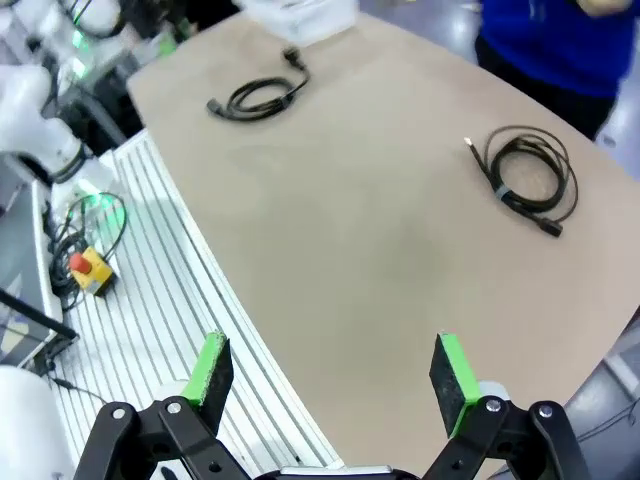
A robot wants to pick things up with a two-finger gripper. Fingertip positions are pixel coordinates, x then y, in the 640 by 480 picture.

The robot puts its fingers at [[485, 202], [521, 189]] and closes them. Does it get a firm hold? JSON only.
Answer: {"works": true}

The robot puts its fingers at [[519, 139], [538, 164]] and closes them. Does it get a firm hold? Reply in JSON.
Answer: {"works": false, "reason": "misses"}

